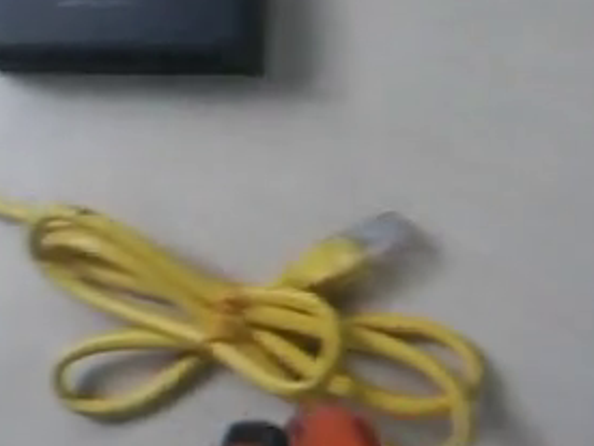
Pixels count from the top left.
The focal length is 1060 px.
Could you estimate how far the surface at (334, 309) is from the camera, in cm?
27.8 centimetres
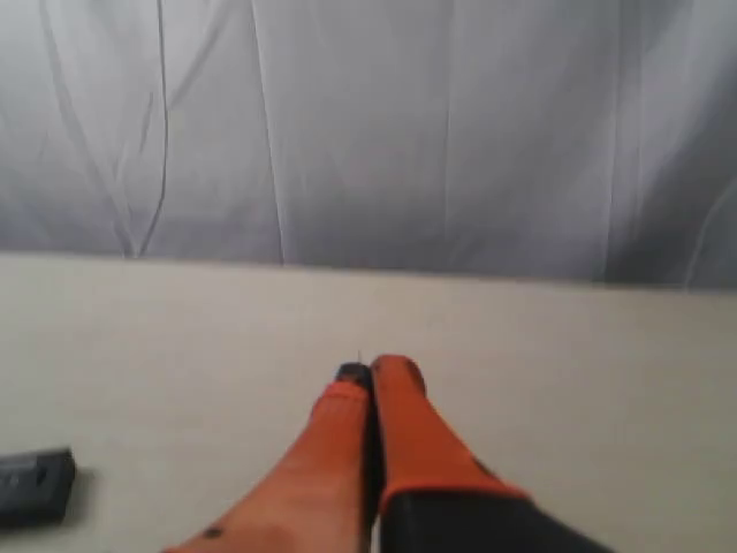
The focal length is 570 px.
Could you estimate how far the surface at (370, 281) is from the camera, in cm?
70.2 centimetres
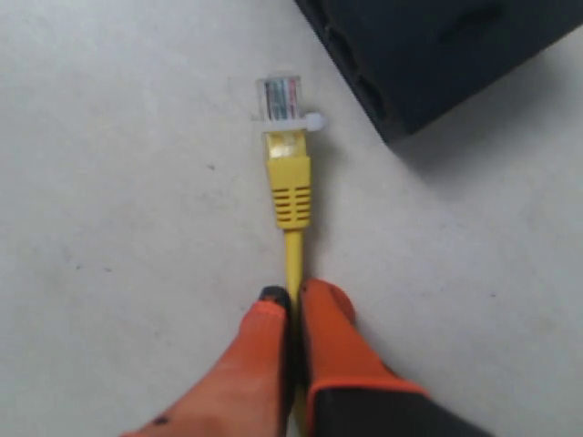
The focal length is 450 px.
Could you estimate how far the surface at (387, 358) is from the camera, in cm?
12.8 centimetres
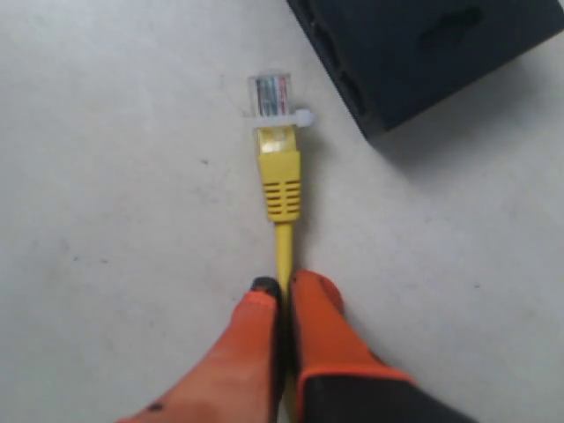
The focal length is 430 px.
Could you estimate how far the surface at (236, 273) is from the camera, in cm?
12.8 centimetres
